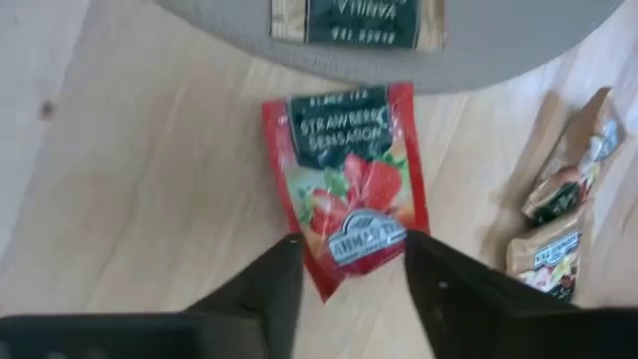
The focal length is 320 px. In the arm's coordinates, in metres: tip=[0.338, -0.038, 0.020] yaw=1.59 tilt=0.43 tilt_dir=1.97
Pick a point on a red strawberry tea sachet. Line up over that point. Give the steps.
Red strawberry tea sachet: pixel (344, 184)
Where the gripper would land: (351, 238)
Gap right in the picture ~ -0.005 m
Gap up in the picture ~ 0.020 m
Picture right, in the arm's axes = (cos(yaw), sin(yaw)) = (cos(1.59), sin(1.59)) = (-0.019, 1.000)
Picture up, in the arm's axes = (-sin(yaw), cos(yaw)) = (-1.000, -0.019)
Move = gap right * picture right + gap up * picture up = -0.005 * (-0.019, 1.000) + 0.020 * (-1.000, -0.019) = (-0.020, -0.005) m
New position = tip + move = (0.338, -0.038) + (-0.020, -0.005) = (0.318, -0.043) m
Length of the move = sqrt((-0.020)**2 + (-0.005)**2) = 0.021 m
Lined up to begin with (within 0.02 m)? 0.021 >= 0.02, so no
